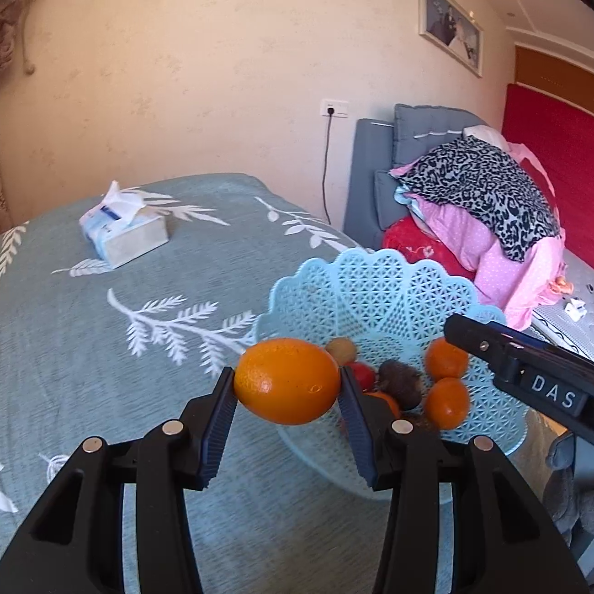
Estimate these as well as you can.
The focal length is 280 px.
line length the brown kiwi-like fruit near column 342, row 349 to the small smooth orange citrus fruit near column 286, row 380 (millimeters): 113
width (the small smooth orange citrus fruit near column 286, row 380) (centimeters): 4
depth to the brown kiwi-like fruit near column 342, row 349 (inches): 8
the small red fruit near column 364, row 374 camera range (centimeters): 19
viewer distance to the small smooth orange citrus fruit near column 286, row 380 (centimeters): 10
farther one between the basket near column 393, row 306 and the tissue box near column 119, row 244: tissue box
